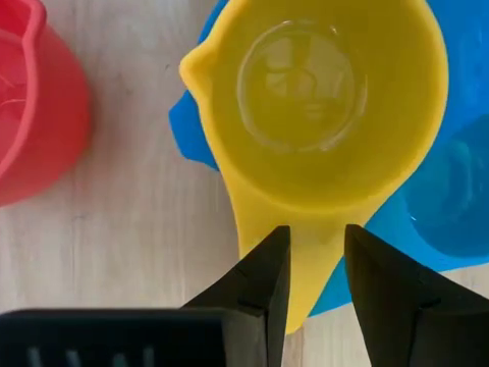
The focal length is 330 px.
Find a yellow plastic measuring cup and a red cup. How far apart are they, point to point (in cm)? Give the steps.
Yellow plastic measuring cup: pixel (314, 74), depth ~ 12.8 cm
Red cup: pixel (36, 144), depth ~ 9.6 cm
Difference in the image plane ~ 9.0 cm
Depth difference = 12.8 - 9.6 = 3.2 cm
Straight-line distance = sqrt(difference in the image plane**2 + depth difference**2) = sqrt(9.0**2 + 3.2**2) = 9.6 cm
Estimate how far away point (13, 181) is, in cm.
9.7
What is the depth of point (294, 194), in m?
0.108
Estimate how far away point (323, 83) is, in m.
0.129
